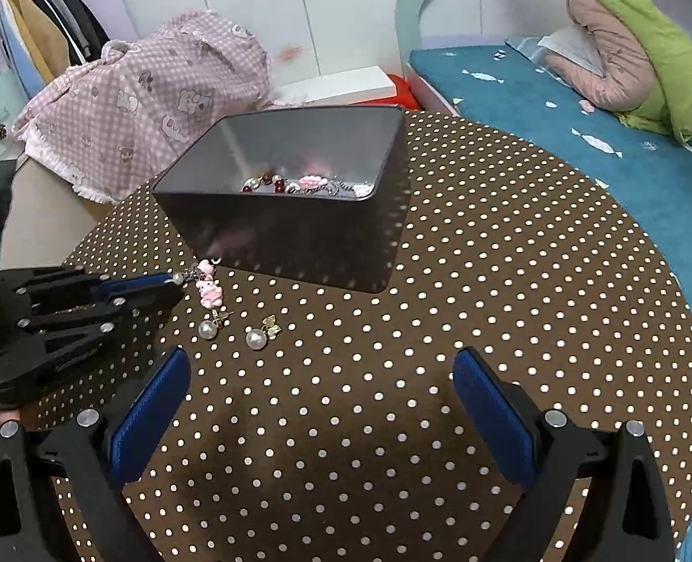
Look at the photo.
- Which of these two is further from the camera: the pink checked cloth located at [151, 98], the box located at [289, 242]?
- the pink checked cloth
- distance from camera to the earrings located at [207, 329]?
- about 178 millimeters
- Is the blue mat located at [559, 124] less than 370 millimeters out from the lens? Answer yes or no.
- no
